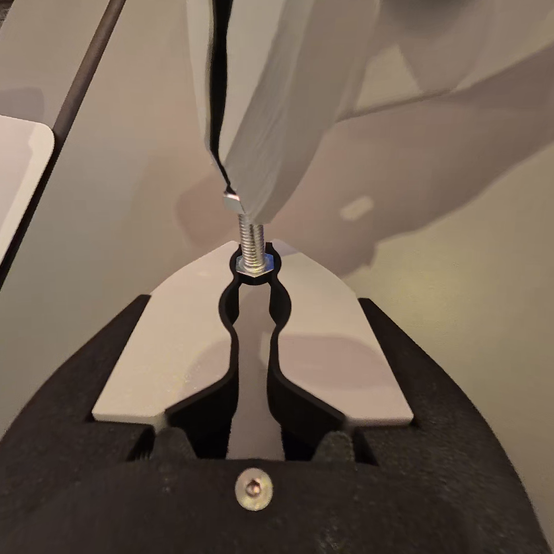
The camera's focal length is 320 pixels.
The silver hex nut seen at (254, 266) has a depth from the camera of 109 mm.
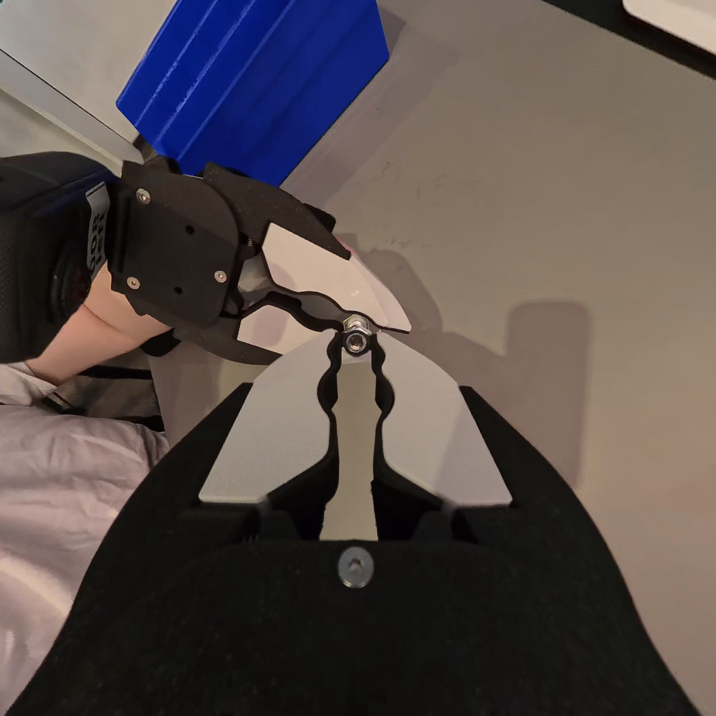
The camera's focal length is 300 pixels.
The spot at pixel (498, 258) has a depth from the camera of 234 mm.
